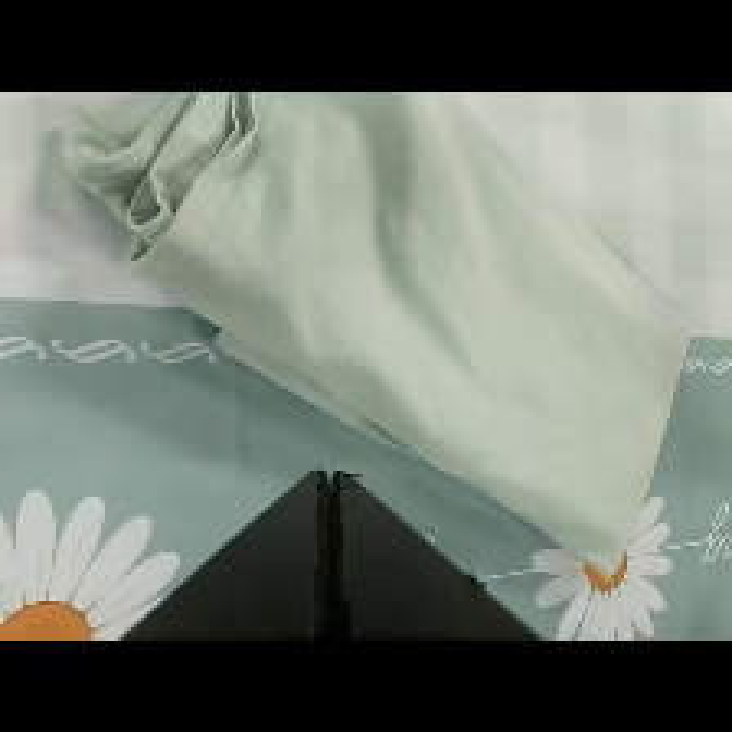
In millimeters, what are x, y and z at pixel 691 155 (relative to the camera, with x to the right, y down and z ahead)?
(235, -150, 527)

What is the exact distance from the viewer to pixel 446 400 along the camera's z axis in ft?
1.299

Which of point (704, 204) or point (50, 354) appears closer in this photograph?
point (50, 354)

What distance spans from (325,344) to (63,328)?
0.118 meters

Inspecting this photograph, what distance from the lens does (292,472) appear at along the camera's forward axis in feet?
1.160

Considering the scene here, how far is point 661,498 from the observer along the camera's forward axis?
49.2 cm

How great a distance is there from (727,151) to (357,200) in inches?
12.64

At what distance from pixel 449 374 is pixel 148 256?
0.163 m

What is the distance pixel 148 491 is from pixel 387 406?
12.4cm

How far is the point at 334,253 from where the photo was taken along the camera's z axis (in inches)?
14.64

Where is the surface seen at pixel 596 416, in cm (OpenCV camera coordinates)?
(14.6, 2.2, 44.9)

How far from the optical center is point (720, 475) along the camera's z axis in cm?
52.7

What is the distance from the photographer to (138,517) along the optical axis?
1.029ft

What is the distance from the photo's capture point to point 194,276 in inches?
13.12

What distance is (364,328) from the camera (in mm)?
379

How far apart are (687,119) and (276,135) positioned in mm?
319

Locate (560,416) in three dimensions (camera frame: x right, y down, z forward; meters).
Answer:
(0.121, 0.021, 0.434)

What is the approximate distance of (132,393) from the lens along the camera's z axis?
316 millimetres

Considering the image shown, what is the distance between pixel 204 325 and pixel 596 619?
0.287m

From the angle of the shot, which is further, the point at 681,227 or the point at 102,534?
the point at 681,227
